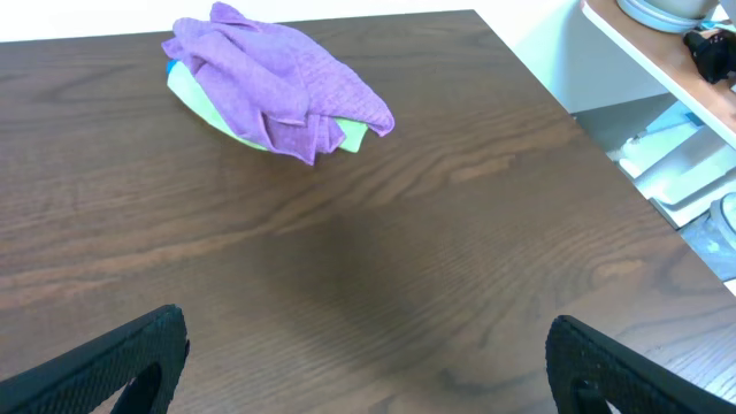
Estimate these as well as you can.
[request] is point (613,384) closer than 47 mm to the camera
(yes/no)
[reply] no
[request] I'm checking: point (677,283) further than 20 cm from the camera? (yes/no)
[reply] yes
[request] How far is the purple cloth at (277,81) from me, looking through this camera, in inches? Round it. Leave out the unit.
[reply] 15
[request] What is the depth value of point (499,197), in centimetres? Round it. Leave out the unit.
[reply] 47
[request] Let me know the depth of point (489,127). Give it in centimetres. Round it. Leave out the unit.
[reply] 54
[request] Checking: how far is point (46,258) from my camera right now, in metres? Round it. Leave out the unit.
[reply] 0.32
